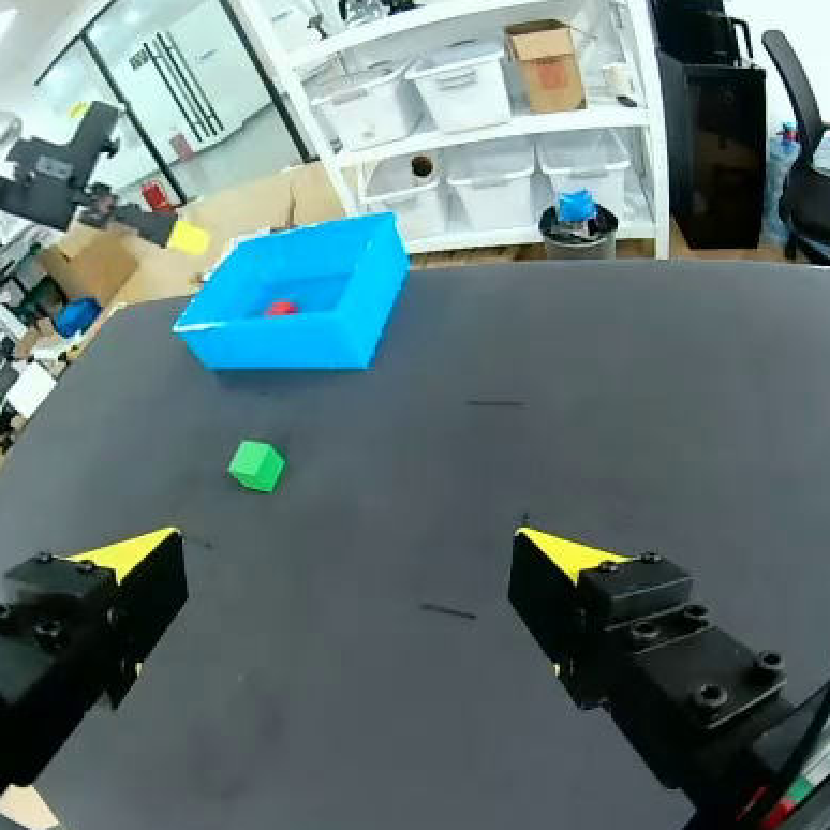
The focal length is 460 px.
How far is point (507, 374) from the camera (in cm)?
35.5
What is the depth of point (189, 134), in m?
3.43
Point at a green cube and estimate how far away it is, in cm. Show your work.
Position in the image: (258, 464)
Edge pixels: (232, 459), (282, 474)
Size in pixels = √((282 − 232)² + (474 − 459)²) = 52 px
True size ≈ 4.3 cm
Depth = focal length × true size / size in pixels = 460 × 4.3 / 52 = 38.0 cm
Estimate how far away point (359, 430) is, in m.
0.38
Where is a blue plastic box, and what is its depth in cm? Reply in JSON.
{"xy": [309, 333], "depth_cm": 40.2}
